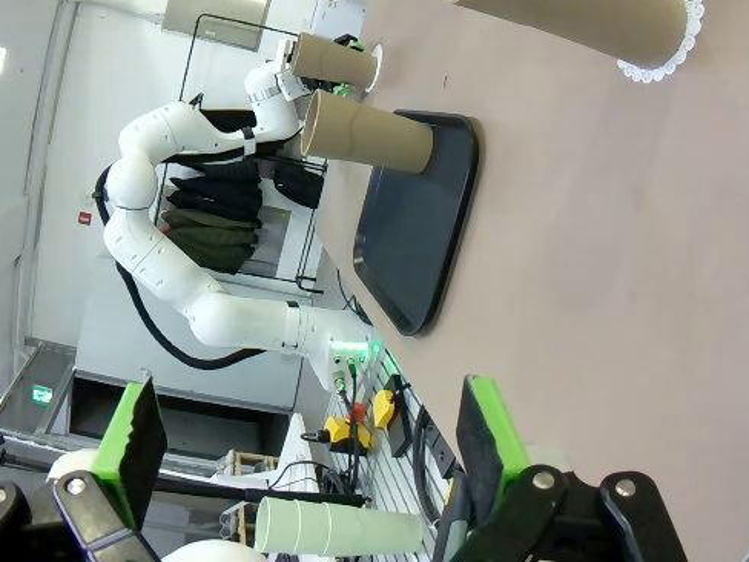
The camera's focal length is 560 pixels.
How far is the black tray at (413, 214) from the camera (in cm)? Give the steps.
True size ≈ 26.5 cm
Edges: (388, 315), (441, 113)
Apparent size = sqrt((441 - 388)^2 + (315 - 113)^2) = 209 px
Depth = focal length * true size / apparent size = 560 * 26.5 / 209 = 71.0 cm
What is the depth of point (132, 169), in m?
1.136
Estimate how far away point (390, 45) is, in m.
0.967
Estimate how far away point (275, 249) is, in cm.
466.5
